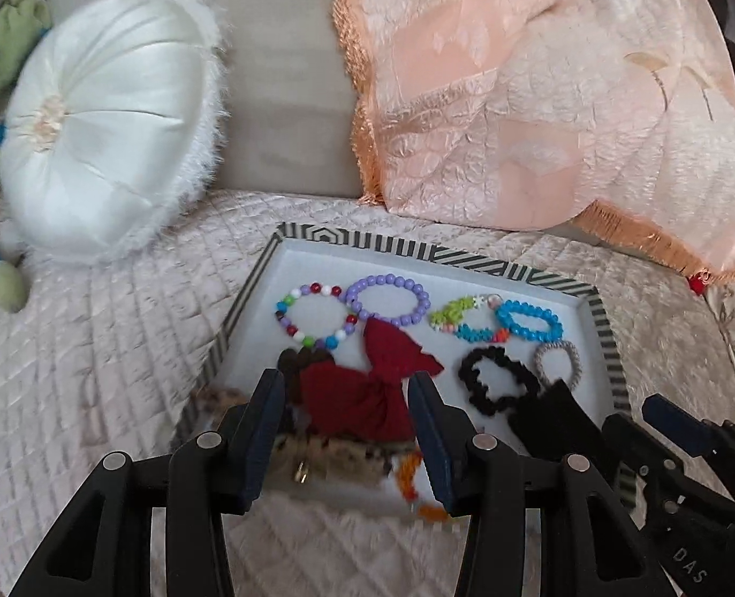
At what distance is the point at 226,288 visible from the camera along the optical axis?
29.8 centimetres

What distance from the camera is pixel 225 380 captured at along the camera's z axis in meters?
0.23

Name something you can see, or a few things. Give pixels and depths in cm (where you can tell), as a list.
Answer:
- red bow (364, 385): 21.2 cm
- multicoloured bead bracelet (316, 315)
- peach fringed cloth (535, 101): 29.2 cm
- round white cushion (107, 132): 22.3 cm

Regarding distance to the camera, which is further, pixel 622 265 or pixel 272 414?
pixel 622 265

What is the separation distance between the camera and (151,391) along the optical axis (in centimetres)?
21.9

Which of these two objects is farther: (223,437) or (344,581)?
(344,581)

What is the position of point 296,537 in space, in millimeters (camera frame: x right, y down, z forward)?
(-42, 152, 166)

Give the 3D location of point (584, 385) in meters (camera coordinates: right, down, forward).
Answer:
(0.203, 0.079, 0.251)

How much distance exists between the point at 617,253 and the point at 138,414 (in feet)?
2.04

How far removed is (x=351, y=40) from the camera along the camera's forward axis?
290 millimetres

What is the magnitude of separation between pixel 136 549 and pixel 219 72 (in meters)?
0.40

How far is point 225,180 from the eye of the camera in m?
0.43

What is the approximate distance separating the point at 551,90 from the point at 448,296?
27.4 cm

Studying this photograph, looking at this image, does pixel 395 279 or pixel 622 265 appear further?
pixel 622 265

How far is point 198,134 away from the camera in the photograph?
0.28 meters

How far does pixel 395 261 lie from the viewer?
0.32 m

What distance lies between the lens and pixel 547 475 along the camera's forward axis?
68 millimetres

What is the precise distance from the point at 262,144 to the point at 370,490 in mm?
417
